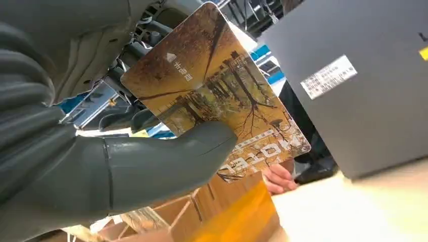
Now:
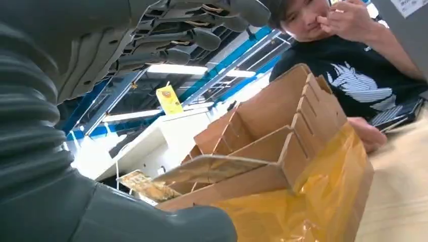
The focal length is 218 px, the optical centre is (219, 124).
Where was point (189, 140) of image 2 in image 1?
hidden
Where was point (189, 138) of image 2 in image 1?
hidden
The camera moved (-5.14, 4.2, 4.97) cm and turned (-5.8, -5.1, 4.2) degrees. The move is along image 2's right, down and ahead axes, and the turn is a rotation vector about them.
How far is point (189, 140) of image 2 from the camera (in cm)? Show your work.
Match in image 1: hidden, so can't triangulate
Depth by eye ≈ 58.8 cm
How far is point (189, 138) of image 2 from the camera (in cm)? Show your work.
Match in image 1: hidden, so can't triangulate
Depth by eye ≈ 59.0 cm
